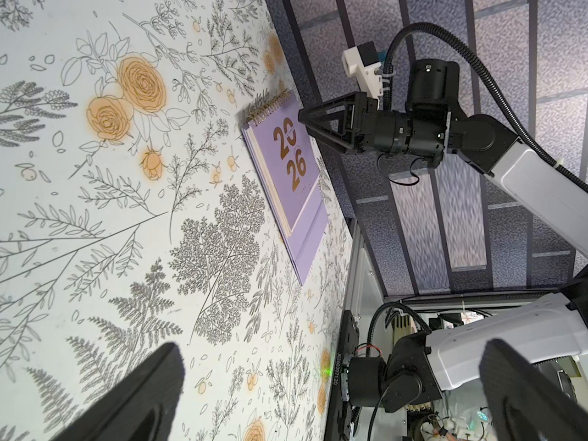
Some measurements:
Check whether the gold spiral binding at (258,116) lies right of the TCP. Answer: No.
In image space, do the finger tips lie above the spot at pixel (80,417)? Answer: Yes.
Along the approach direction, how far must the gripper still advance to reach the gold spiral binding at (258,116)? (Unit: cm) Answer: 28.3 cm.
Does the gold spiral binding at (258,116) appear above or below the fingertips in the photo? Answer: Above.
